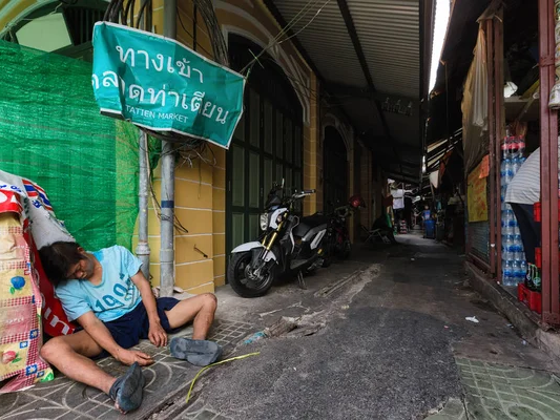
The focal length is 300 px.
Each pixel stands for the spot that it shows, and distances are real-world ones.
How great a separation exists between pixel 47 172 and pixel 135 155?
0.69 meters

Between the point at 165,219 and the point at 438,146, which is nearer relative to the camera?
the point at 165,219

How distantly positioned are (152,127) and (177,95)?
1.18 feet

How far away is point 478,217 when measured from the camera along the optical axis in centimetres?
434

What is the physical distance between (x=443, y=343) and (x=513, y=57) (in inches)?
199

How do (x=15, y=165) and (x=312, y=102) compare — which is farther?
(x=312, y=102)

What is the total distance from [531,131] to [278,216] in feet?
14.3

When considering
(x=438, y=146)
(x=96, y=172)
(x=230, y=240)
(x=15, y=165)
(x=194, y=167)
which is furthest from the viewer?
(x=438, y=146)

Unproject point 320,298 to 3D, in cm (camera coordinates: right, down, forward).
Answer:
(47, 101, 346)

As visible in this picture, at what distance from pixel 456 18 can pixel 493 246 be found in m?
3.14

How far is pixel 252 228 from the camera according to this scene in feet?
15.5

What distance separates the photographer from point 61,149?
8.09 feet

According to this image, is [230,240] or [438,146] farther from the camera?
[438,146]

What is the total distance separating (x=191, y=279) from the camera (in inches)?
129

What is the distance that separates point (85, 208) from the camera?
8.52 feet

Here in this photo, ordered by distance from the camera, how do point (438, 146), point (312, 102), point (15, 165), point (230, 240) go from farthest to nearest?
point (438, 146) → point (312, 102) → point (230, 240) → point (15, 165)

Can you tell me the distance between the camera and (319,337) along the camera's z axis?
2.35 meters

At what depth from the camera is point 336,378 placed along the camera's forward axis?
176 cm

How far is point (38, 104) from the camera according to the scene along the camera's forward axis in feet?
7.76

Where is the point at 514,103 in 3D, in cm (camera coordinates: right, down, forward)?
(337, -153, 427)

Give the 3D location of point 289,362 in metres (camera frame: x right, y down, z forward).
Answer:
(0.06, 0.99, 1.96)

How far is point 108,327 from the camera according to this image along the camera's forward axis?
210 centimetres

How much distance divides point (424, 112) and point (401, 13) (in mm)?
3176
